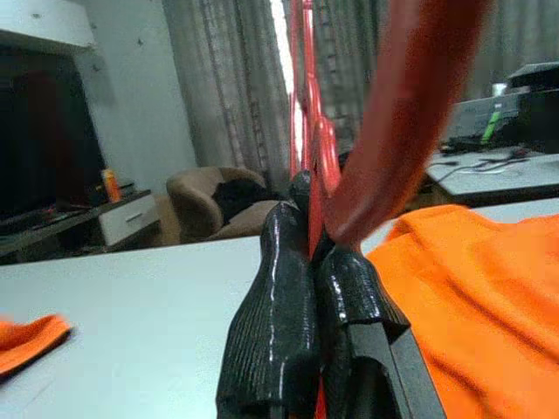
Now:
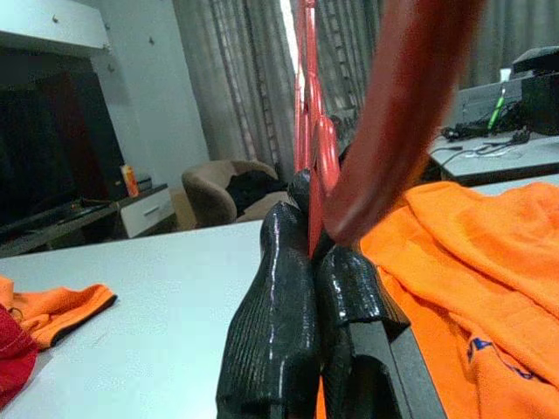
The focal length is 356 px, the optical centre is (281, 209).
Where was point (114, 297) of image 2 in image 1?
[68, 332]
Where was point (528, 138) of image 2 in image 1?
[526, 155]
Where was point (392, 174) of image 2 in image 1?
on the gripper
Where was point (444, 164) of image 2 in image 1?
[440, 180]
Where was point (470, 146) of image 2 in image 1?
[466, 161]
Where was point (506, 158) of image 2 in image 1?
[504, 176]
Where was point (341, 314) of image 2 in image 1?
on the gripper
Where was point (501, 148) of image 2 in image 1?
[499, 166]
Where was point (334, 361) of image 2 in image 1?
on the gripper
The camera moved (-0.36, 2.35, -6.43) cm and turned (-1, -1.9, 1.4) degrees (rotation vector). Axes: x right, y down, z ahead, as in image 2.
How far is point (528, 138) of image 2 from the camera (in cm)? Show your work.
Same point in image 1: (526, 155)
Lens distortion: small
With the camera's turn undone = (526, 155) rotated by (1, 1.9, -1.4) degrees = (543, 141)
Disparity in x = 543 - 528 = 15 px
Pixels from centre = 543 - 281 = 262 px
Depth = (focal length × move right - pixels from centre × move ahead) / disparity = (356 × (-0.36) - 262 × (-6.43)) / 15 = (-128.16 - (-1684.66)) / 15 = 1556.5 / 15 = 103.8 cm
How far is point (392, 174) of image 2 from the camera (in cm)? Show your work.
Same point in image 1: it moves with the camera, so can't triangulate
Depth ≈ 6.2 cm
